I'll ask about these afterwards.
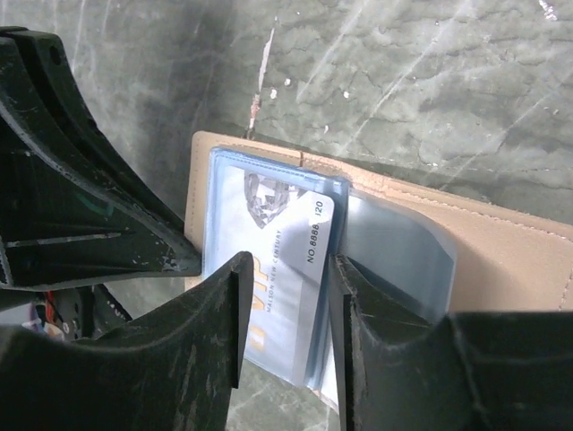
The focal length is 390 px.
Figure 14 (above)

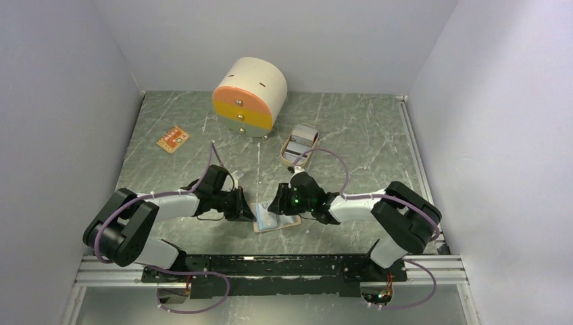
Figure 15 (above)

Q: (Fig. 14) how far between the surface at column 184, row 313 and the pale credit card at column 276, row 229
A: Approx. 7.2 cm.
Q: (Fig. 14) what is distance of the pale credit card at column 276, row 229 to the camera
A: Approx. 15.6 cm.
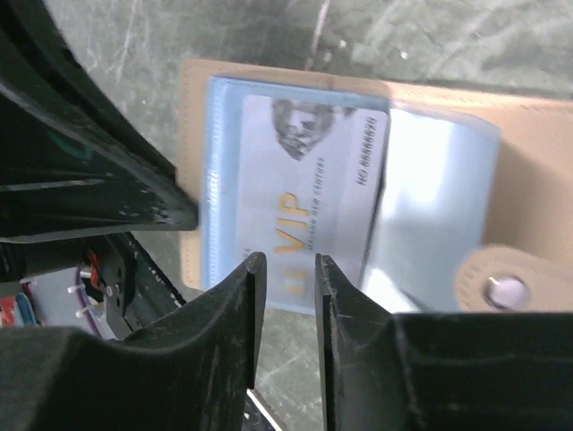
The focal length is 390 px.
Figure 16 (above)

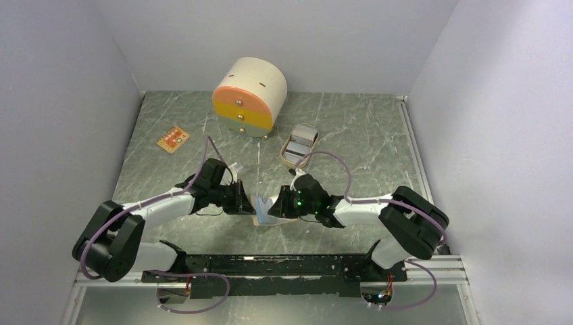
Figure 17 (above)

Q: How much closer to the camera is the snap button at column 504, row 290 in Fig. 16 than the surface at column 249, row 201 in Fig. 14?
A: 5.5 cm.
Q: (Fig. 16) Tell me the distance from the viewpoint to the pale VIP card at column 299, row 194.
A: Approx. 15.1 cm.
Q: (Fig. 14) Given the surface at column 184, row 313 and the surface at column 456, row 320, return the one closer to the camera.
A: The surface at column 456, row 320.
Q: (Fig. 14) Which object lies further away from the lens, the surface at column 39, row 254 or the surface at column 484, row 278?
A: The surface at column 39, row 254.
